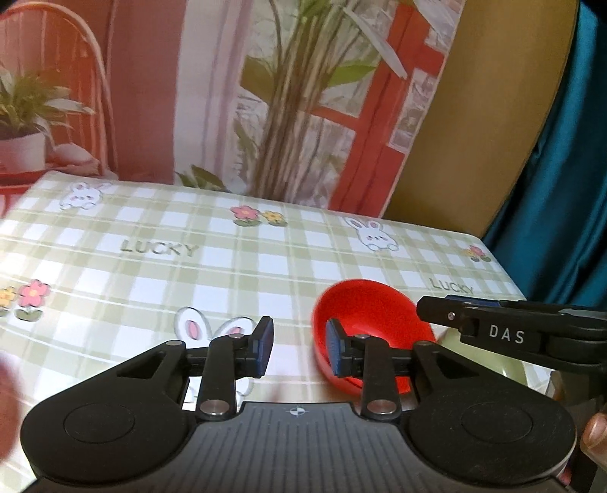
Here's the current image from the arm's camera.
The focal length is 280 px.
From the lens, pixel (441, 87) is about 37cm away.
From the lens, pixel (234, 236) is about 35cm away.
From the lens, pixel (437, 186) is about 52cm away.
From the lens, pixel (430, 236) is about 50cm away.
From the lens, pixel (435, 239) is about 50cm away.
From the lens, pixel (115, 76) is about 29cm away.
